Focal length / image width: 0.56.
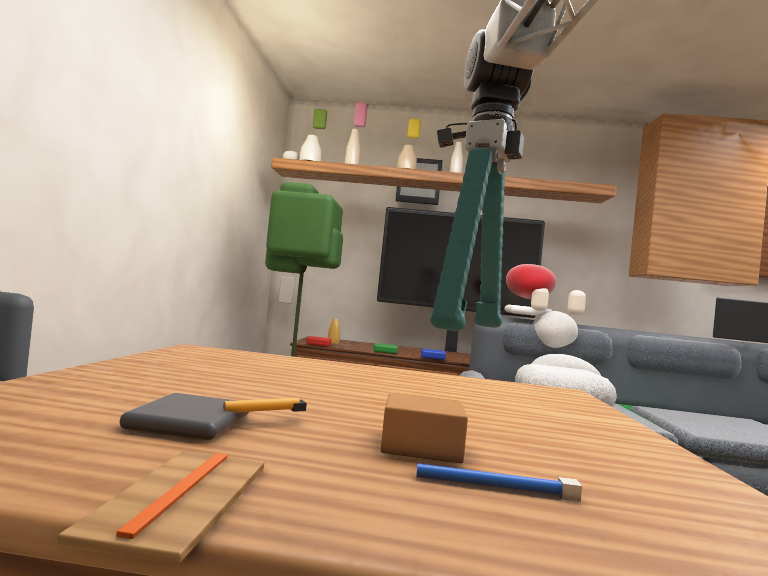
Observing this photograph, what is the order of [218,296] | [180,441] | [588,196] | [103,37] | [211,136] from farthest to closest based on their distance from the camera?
[588,196] → [218,296] → [211,136] → [103,37] → [180,441]

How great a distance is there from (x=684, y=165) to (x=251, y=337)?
12.393 feet

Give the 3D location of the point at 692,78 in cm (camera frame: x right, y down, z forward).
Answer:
(227.8, -154.7, 324.2)

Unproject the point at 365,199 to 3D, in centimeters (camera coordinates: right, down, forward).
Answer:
(-17.9, -85.7, 425.0)

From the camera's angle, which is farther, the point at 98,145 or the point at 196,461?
the point at 98,145

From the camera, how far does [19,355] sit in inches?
56.71

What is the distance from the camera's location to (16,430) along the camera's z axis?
774 mm

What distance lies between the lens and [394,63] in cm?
346.3

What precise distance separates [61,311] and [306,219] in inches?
59.22

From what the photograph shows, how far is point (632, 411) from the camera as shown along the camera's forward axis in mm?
2481

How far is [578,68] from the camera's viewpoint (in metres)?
3.265

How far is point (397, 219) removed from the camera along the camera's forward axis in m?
3.737

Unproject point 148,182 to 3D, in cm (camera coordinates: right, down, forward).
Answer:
(-122.1, -54.7, 227.6)

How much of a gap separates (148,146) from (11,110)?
2.484ft

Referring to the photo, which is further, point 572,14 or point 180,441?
point 180,441

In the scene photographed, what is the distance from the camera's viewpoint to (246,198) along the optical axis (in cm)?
353.3

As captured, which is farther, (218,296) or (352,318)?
(352,318)

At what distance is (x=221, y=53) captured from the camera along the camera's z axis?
289.5 centimetres

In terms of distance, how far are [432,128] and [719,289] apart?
3.019 metres

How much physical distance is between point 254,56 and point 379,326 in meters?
2.506

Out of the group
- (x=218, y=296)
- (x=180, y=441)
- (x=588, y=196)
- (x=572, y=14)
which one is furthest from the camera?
(x=588, y=196)

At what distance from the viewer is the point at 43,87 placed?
5.298 feet

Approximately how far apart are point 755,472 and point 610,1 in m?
2.547
